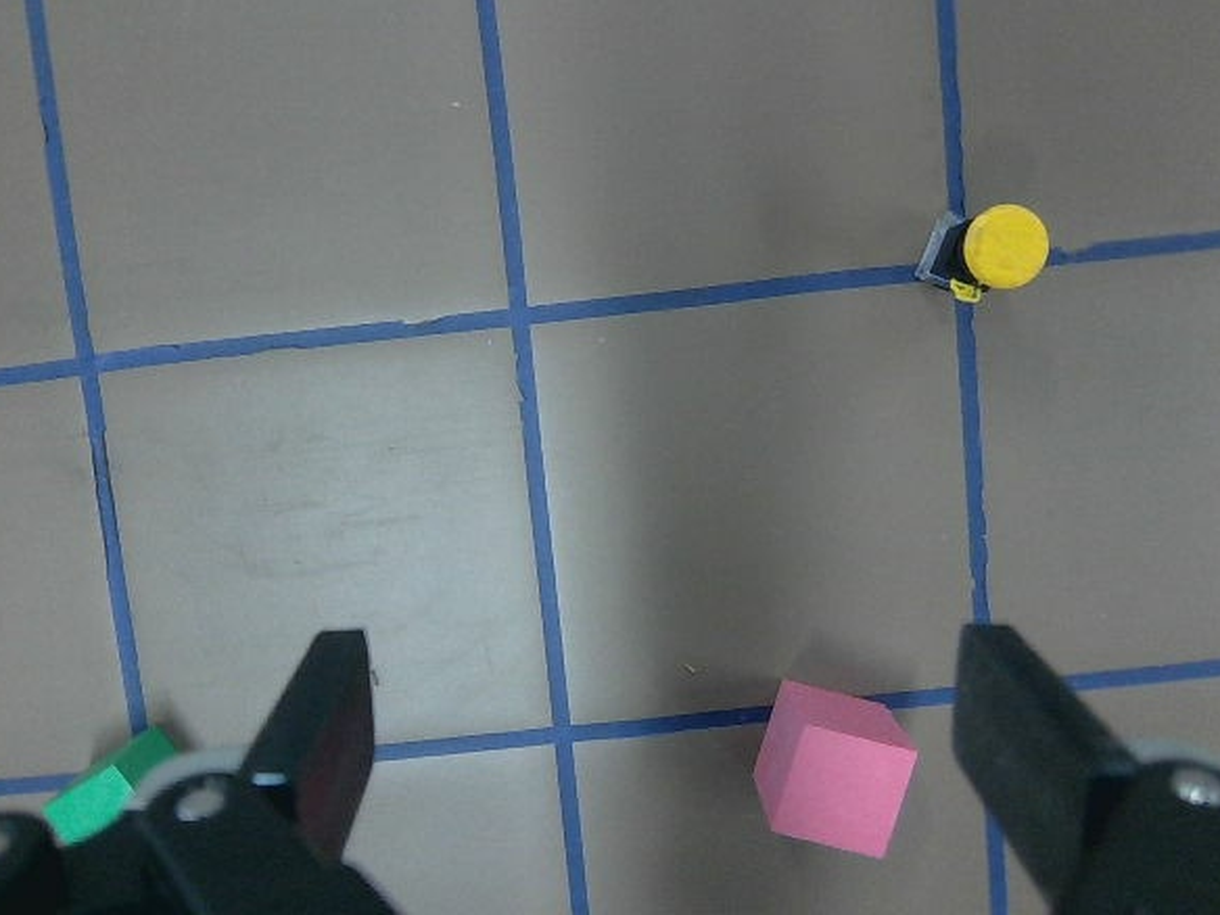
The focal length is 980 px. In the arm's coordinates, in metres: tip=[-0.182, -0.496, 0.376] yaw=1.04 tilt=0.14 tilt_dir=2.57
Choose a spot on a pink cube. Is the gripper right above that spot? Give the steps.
Pink cube: pixel (836, 759)
Going straight down, the gripper lands at: (624, 436)
Gap right in the image ≈ 0.102 m
Gap up in the image ≈ -0.157 m
Image right, in the arm's axes = (cos(yaw), sin(yaw)) = (cos(1.04), sin(1.04)) = (0.506, 0.862)
Image up, in the arm's axes = (-sin(yaw), cos(yaw)) = (-0.862, 0.506)
Move = gap right * image right + gap up * image up = 0.102 * (0.506, 0.862) + (-0.157) * (-0.862, 0.506) = (0.187, 0.008) m
Goal = tip + move = (-0.182, -0.496) + (0.187, 0.008) = (0.005, -0.488) m
Length of the move = sqrt(0.187^2 + 0.008^2) = 0.187 m
Lined up (within 0.02 m)? 0.187 >= 0.02, so no
